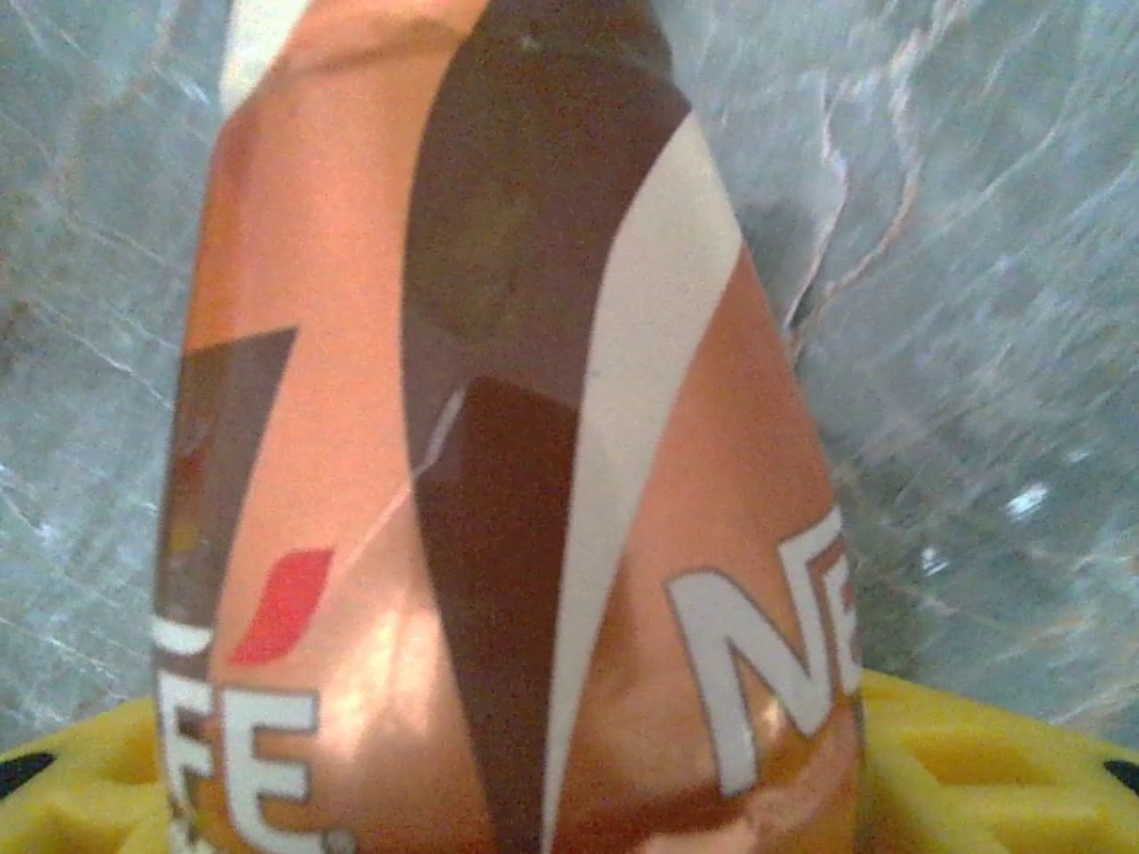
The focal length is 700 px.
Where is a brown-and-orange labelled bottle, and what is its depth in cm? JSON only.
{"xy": [504, 573], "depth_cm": 4.8}
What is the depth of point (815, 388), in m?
0.09
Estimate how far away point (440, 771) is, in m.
0.05
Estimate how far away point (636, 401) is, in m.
0.05
